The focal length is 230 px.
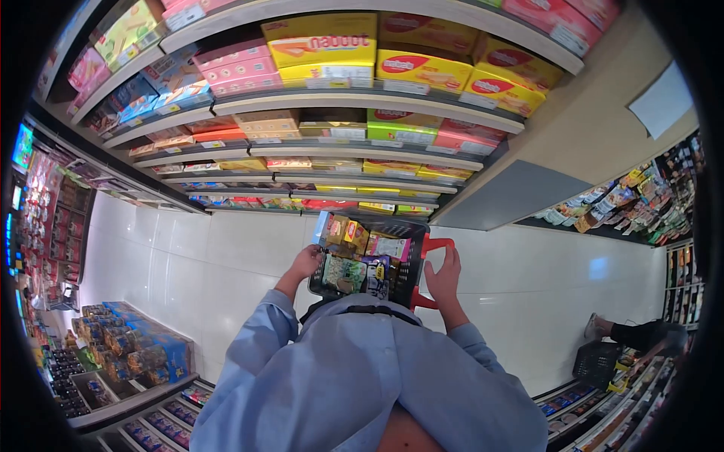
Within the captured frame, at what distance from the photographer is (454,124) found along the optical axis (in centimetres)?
57.2

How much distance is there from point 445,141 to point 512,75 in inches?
12.64

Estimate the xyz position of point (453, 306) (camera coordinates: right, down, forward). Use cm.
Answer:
(21.4, 19.6, 47.7)

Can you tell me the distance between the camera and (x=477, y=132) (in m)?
0.577

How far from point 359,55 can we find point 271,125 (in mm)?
368

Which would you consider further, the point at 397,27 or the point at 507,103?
the point at 507,103

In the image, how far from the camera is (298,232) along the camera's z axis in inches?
55.70

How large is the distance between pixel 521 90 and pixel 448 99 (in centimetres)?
18.3

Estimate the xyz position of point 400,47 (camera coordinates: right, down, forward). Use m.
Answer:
(0.079, -0.356, 0.365)

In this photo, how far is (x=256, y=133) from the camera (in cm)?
65.1

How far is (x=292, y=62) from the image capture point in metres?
0.369

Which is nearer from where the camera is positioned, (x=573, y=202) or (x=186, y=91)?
(x=186, y=91)

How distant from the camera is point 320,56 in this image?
0.357 meters

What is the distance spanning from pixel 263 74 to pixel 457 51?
418 mm

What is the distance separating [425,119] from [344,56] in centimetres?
29.6

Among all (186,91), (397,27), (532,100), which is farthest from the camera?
(186,91)

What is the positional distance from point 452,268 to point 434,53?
20.13 inches

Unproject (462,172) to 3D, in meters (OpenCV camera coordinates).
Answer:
(0.386, -0.187, 0.803)

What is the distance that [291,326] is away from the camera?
1.478ft

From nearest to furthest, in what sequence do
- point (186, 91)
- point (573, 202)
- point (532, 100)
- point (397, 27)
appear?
point (397, 27)
point (532, 100)
point (186, 91)
point (573, 202)

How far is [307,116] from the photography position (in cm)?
63.6

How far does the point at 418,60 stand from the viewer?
14.58 inches
